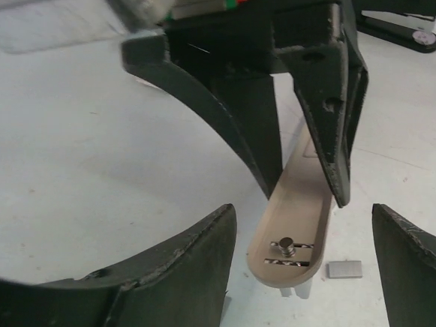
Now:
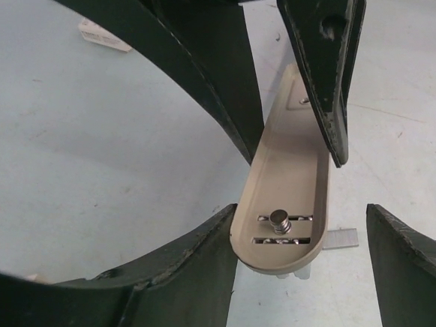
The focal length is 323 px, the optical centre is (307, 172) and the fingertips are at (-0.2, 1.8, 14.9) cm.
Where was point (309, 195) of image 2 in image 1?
[312, 228]
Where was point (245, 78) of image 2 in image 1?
[269, 131]
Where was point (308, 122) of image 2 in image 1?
[318, 169]
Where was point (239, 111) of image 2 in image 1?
[263, 156]
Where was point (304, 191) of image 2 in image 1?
[309, 225]
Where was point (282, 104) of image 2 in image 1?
[300, 153]
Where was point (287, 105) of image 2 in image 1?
[304, 153]
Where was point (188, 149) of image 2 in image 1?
[216, 181]
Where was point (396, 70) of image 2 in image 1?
[405, 122]
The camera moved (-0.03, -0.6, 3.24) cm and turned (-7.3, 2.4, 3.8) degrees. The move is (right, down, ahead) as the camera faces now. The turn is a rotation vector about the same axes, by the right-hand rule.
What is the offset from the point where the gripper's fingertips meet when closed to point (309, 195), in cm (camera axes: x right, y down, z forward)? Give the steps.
Match in image 1: (312, 228)
Lens distortion: small
Corrected for the turn = (312, 228) rotated by (7.3, -2.4, -3.8) degrees = (301, 186)
Disparity in y = 186 − 195 = -9 px, too small to triangulate
Depth ≈ 13.8 cm
Right of the camera = (x − centre x) × depth ÷ focal length = (309 − 307) × 13.8 ÷ 323 = 0.1 cm
Down from the camera = (y − centre y) × depth ÷ focal length = (195 − 172) × 13.8 ÷ 323 = 1.0 cm
Offset = (right, down, depth) − fingertips = (0.1, 1.0, 13.8) − (-0.2, 1.8, 14.9) = (0.3, -0.8, -1.1) cm
Would closing now pinch that exact spot? maybe
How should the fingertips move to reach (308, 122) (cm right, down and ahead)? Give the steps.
Match in image 1: (318, 169)
Lens distortion: small
Corrected for the turn = (318, 169) rotated by (7.3, -2.4, -3.8) degrees = (303, 127)
Disparity in x = 303 − 308 = -5 px, too small to triangulate
Depth ≈ 17.8 cm
Right of the camera = (x − centre x) × depth ÷ focal length = (308 − 307) × 17.8 ÷ 323 = 0.1 cm
Down from the camera = (y − centre y) × depth ÷ focal length = (122 − 172) × 17.8 ÷ 323 = -2.8 cm
Offset = (right, down, depth) − fingertips = (0.1, -2.8, 17.8) − (-0.2, 1.8, 14.9) = (0.3, -4.6, 2.9) cm
Would closing now pinch that exact spot? no
